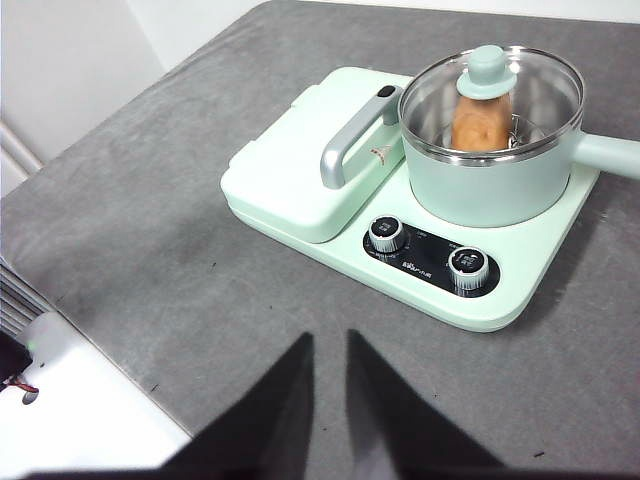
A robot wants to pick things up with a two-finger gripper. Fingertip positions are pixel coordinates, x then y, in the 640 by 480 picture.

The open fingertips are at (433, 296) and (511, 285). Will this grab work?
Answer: No

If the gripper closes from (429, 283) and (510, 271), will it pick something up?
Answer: Yes

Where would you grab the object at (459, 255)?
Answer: [[436, 271], [501, 271]]

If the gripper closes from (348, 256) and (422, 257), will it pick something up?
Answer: No

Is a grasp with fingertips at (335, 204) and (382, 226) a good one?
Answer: No

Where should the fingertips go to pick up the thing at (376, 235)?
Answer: [[364, 224], [414, 251]]

